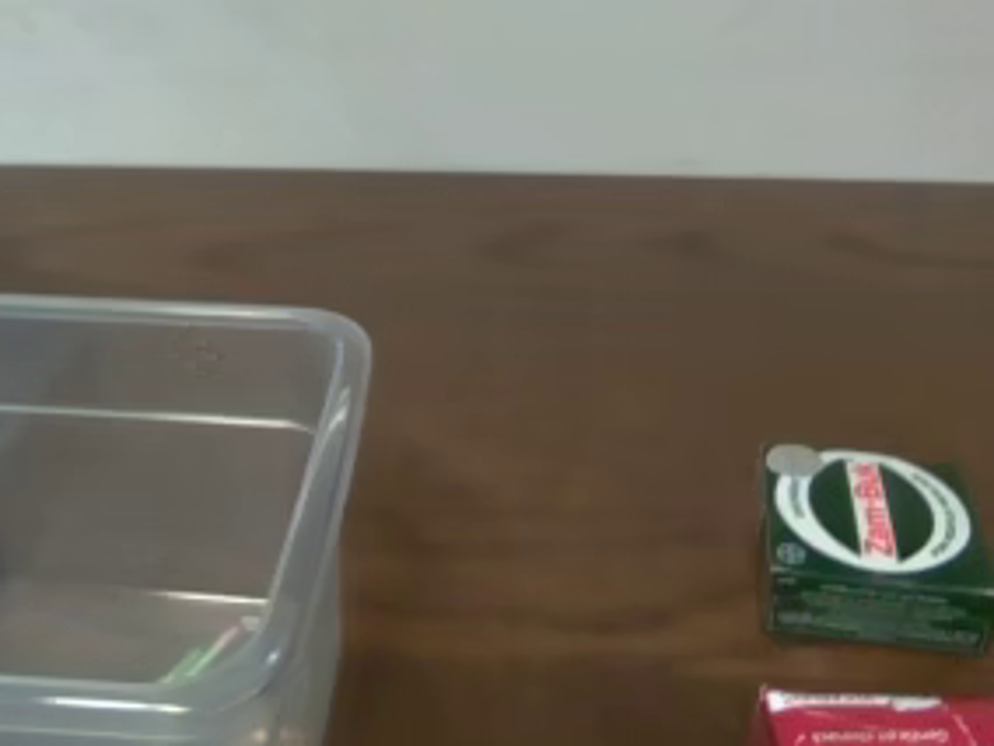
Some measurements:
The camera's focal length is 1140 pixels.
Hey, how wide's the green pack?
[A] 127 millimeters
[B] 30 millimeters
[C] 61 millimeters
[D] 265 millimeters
C
